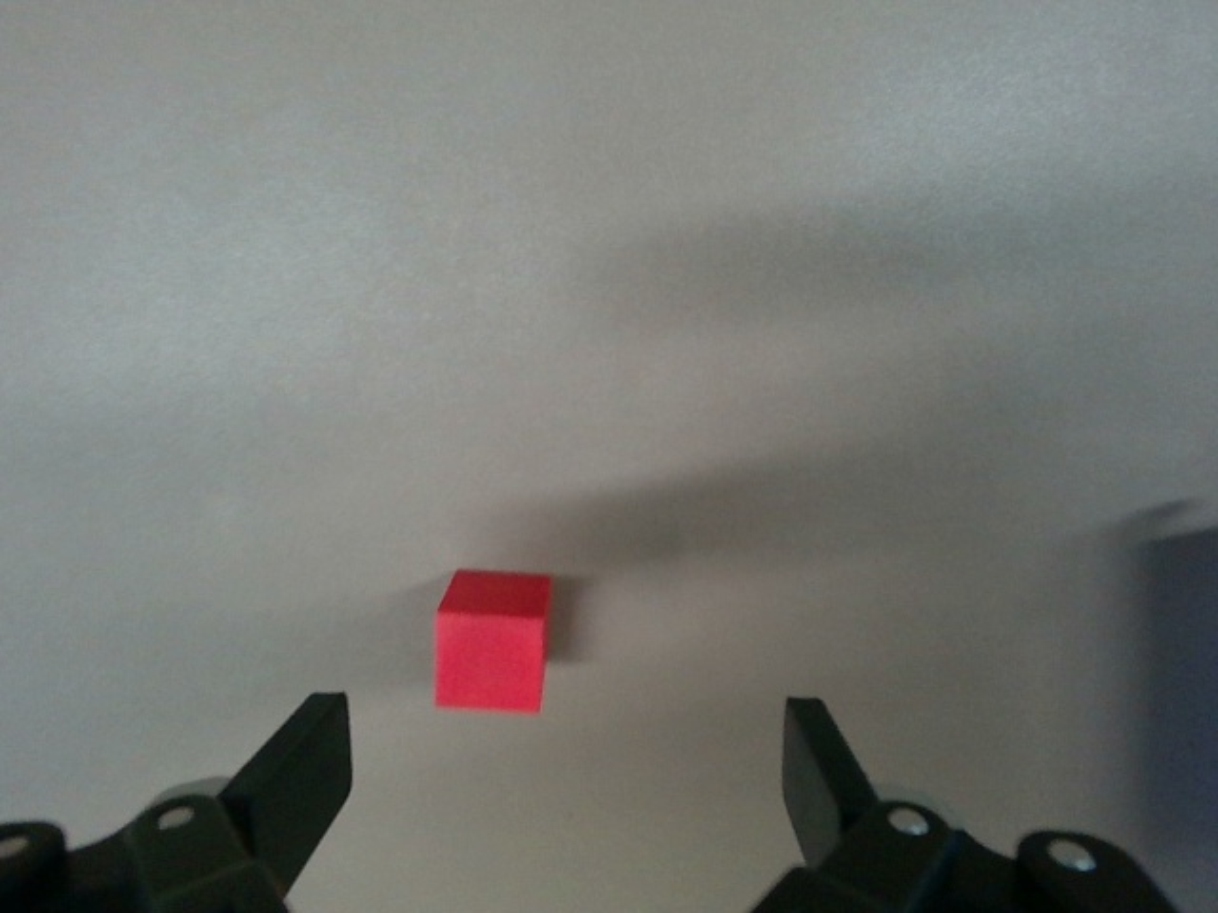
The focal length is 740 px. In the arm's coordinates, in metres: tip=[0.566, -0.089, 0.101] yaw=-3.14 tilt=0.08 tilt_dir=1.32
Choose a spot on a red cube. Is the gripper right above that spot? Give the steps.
Red cube: at (491, 613)
Going straight down, the gripper lands at: (591, 596)
Error right in the picture: about -0.029 m
Error up in the picture: about 0.005 m (measured parallel to the ground, though from here the point appears below the landing spot)
Picture right, in the arm's axes = (cos(yaw), sin(yaw)) = (cos(-3.14), sin(-3.14)) = (-1.000, -0.002)
Picture up, in the arm's axes = (-sin(yaw), cos(yaw)) = (0.002, -1.000)
Move = error right * picture right + error up * picture up = -0.029 * (-1.000, -0.002) + 0.005 * (0.002, -1.000) = (0.029, -0.005) m
Goal = tip + move = (0.566, -0.089) + (0.029, -0.005) = (0.595, -0.094) m
Length of the move = sqrt(0.029^2 + (-0.005)^2) = 0.029 m
Lined up (within 0.02 m)? 0.029 >= 0.02, so no
